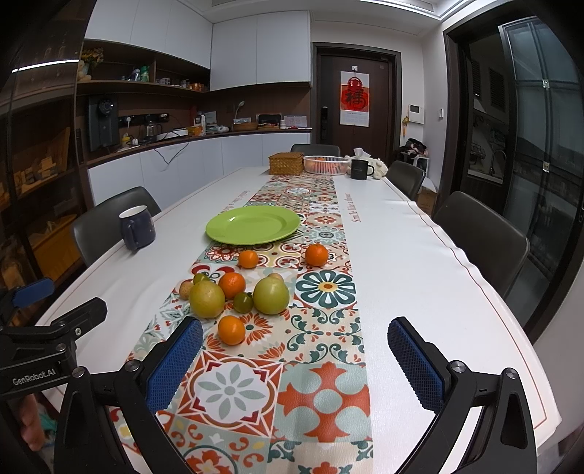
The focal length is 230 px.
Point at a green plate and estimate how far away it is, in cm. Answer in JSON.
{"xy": [253, 226], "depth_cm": 52.4}
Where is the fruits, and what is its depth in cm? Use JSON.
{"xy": [237, 295], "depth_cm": 28.7}
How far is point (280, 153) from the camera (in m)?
1.17
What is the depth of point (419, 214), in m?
0.63
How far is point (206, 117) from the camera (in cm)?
210.9
